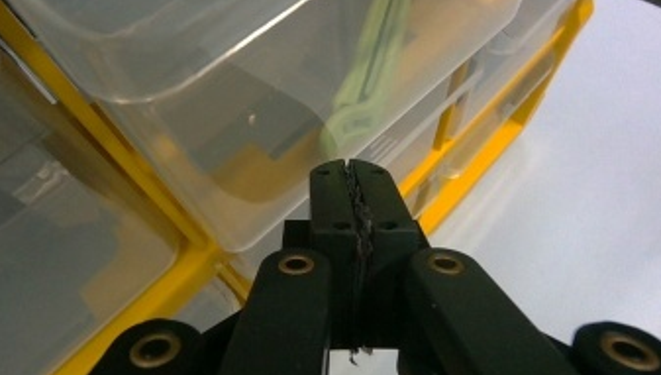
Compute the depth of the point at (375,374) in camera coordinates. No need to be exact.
The point at (375,374) sits about 29 centimeters away.

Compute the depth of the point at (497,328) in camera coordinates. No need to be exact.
The point at (497,328) sits about 6 centimeters away.

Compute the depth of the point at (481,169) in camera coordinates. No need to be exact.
The point at (481,169) sits about 33 centimeters away.

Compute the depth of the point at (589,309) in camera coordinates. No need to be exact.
The point at (589,309) sits about 30 centimeters away.

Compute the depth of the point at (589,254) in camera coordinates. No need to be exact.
The point at (589,254) sits about 32 centimeters away.

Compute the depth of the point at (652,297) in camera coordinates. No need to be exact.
The point at (652,297) sits about 30 centimeters away.

